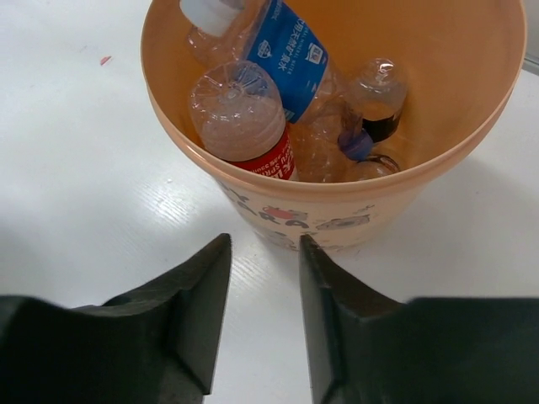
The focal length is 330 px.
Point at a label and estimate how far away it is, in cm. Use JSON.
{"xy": [287, 50], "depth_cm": 26.0}
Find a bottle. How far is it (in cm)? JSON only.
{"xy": [237, 111], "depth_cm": 20.5}
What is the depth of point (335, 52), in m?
0.344
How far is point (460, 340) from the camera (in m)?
0.031
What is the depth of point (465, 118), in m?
0.255
